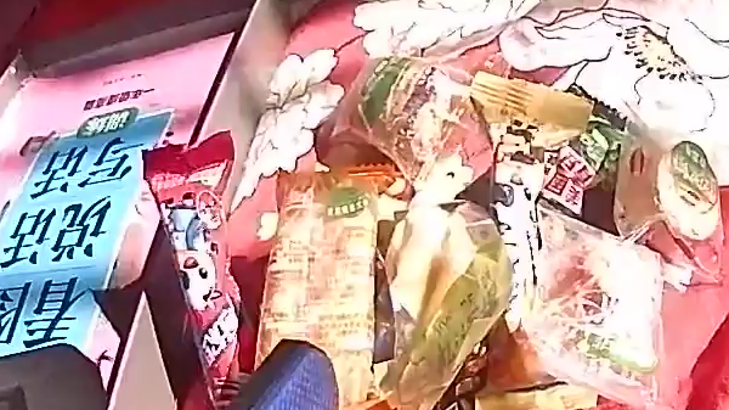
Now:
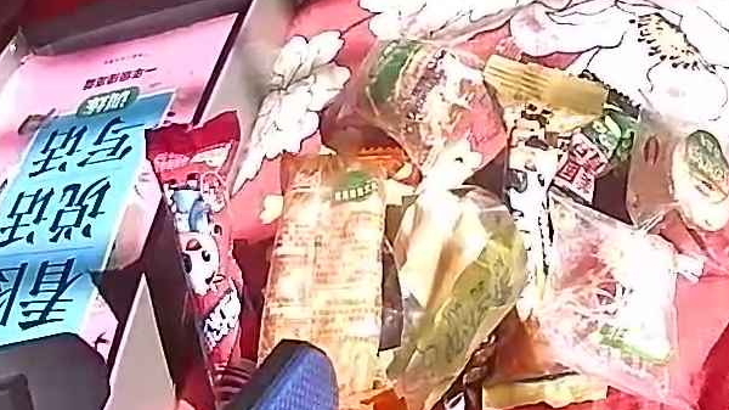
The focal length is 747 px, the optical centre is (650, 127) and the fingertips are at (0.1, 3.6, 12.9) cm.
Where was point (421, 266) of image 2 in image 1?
[411, 280]
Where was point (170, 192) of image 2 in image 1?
[167, 211]
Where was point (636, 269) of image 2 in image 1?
[621, 279]
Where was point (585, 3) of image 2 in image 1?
[572, 17]
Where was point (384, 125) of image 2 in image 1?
[376, 142]
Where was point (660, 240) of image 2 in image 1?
[647, 250]
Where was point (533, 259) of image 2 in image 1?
[522, 272]
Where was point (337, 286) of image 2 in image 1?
[330, 301]
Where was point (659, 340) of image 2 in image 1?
[646, 349]
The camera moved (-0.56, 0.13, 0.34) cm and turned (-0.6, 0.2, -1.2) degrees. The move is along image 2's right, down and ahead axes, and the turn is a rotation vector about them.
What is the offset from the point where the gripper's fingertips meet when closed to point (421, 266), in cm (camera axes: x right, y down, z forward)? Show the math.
In image 1: (411, 280)
Lens distortion: too large to triangulate
Estimated depth ≈ 20.9 cm
Right of the camera ≈ -6.7 cm
Down from the camera ≈ 4.1 cm
From the fingertips = (right, down, depth) − fingertips = (-6.7, 4.1, 20.9) − (0.1, 3.6, 12.9) = (-6.8, 0.5, 8.0) cm
Between the fingers? no
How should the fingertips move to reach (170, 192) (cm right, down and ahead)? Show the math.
In image 1: (167, 211)
Lens distortion: too large to triangulate
Estimated depth ≈ 20.7 cm
Right of the camera ≈ -15.7 cm
Down from the camera ≈ 2.1 cm
From the fingertips = (right, down, depth) − fingertips = (-15.7, 2.1, 20.7) − (0.1, 3.6, 12.9) = (-15.8, -1.5, 7.8) cm
Between the fingers? no
